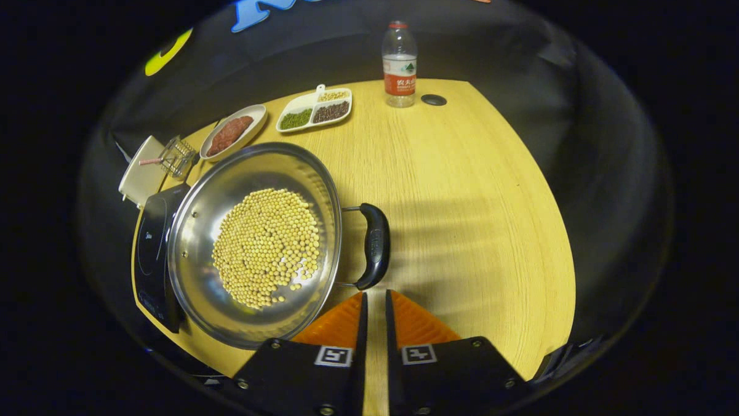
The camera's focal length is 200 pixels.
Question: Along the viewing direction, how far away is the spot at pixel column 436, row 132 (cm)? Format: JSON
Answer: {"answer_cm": 30.2}

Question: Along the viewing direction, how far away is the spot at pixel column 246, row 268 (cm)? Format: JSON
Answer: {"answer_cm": 21.4}

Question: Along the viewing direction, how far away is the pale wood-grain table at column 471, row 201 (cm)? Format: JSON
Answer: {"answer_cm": 23.1}

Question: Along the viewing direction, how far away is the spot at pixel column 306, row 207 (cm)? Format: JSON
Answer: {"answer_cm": 24.1}

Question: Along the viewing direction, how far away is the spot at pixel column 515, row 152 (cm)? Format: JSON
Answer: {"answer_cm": 26.3}

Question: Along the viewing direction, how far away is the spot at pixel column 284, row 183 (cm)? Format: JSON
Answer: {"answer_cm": 25.5}

